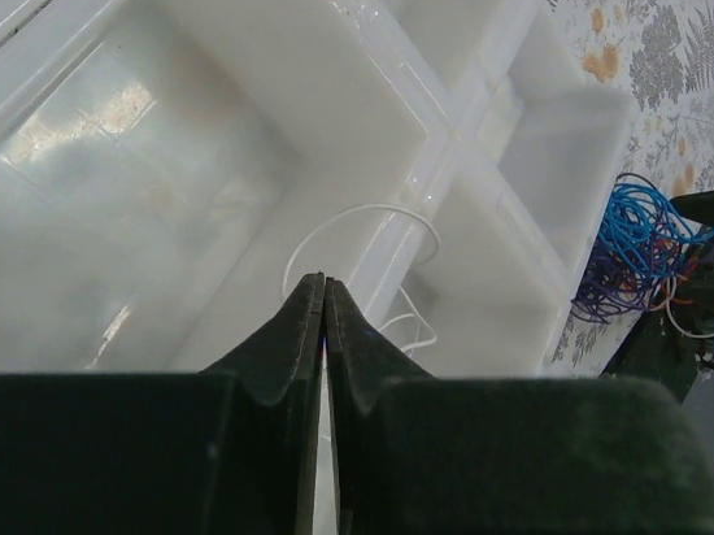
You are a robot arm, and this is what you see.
tray in frame:
Yes
